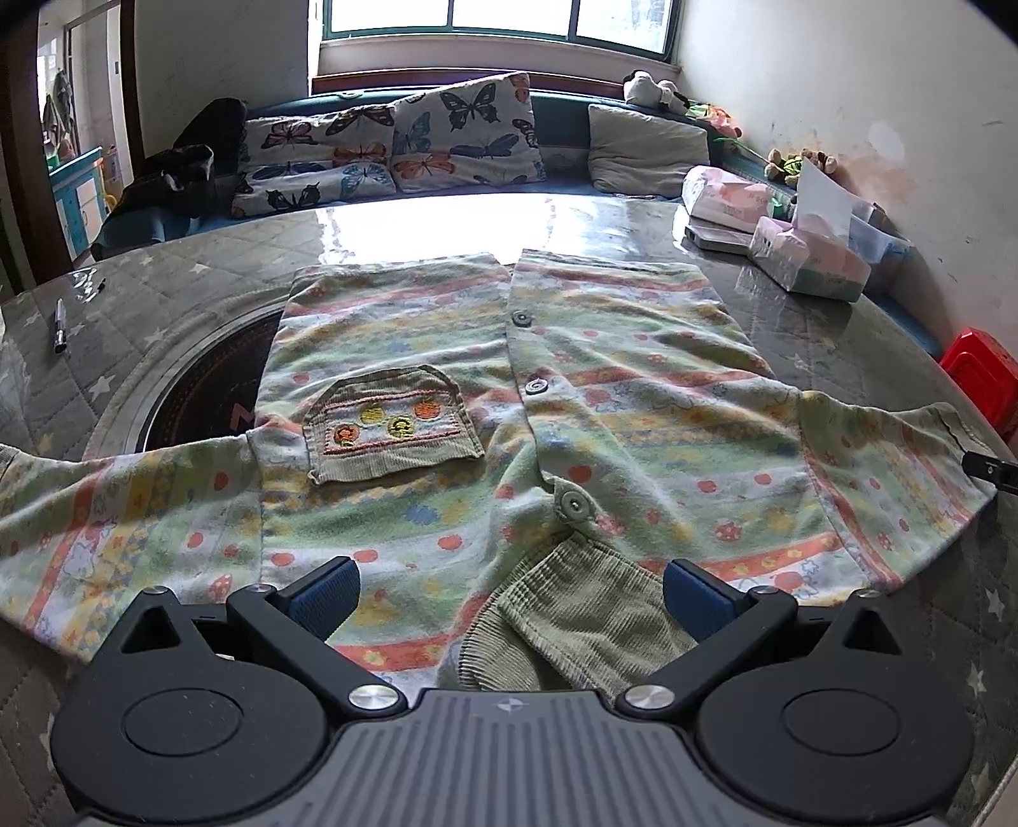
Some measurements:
Give the 3D distance separating the patterned garment at 510,446 and the small pocket at 380,423.
A: 2.7 centimeters B: 7.0 centimeters C: 11.3 centimeters D: 4.3 centimeters
B: 7.0 centimeters
How wide is the small pocket at 380,423, so I know how far to open the claw?
A: 8.5 centimeters B: 3.9 centimeters C: 1.8 centimeters
A: 8.5 centimeters
Where along the depth axis is the small pocket at 380,423, counting from the camera?
A: 37.8 centimeters B: 23.5 centimeters C: 60.9 centimeters D: 14.6 centimeters
B: 23.5 centimeters
